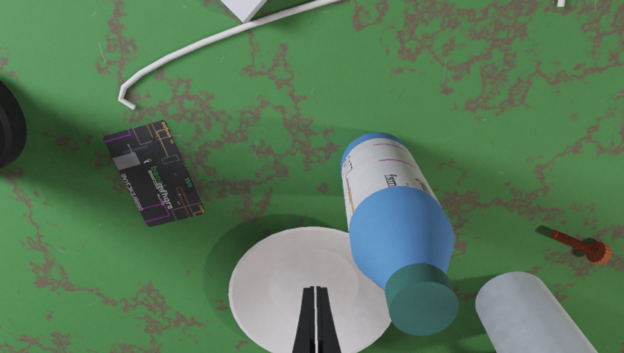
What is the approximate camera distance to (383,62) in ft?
0.969

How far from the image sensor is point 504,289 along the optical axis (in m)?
0.354

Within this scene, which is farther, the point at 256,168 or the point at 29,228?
the point at 29,228

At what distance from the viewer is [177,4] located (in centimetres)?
28.2

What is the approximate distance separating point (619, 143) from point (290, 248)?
10.86 inches

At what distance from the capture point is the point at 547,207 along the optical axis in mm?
340

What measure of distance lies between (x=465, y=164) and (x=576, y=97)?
92mm

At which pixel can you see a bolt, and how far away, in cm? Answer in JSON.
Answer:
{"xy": [591, 250], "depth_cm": 34.2}

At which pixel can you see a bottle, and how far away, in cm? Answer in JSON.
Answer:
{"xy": [399, 233], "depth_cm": 19.9}

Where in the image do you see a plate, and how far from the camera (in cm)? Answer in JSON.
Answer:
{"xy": [282, 282], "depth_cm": 37.2}

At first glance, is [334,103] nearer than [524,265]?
Yes

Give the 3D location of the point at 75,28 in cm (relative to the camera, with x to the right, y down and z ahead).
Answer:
(-16.8, -10.6, 29.0)

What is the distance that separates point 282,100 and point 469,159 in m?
0.156

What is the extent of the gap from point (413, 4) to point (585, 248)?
247 millimetres

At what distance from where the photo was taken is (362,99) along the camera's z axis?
307 millimetres

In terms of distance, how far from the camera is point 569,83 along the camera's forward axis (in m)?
0.299

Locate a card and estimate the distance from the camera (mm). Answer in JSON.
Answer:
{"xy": [154, 173], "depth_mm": 333}

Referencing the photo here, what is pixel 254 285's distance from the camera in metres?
0.366

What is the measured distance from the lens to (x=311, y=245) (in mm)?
353

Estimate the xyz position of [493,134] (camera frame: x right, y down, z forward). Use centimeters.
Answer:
(14.1, -3.3, 31.6)

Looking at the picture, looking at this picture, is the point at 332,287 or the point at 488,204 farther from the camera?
the point at 332,287
